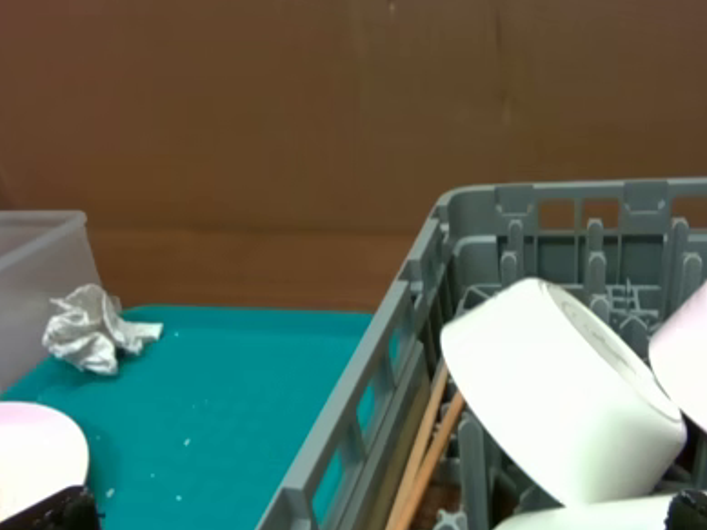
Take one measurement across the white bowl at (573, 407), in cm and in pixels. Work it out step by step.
Real size ≈ 10.2 cm
Opposite edges: (475, 309), (653, 486)
Size in pixels = √((653 − 475)² + (486 − 309)²) = 251 px
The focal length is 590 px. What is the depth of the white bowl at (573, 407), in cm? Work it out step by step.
Depth = focal length × real size / size in pixels = 590 × 10.2 / 251 = 24.0 cm
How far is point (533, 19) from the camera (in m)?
0.540
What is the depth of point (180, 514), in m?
0.337
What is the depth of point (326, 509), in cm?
26.0
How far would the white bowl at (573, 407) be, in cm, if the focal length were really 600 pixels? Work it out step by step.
Depth = focal length × real size / size in pixels = 600 × 10.2 / 251 = 24.4 cm
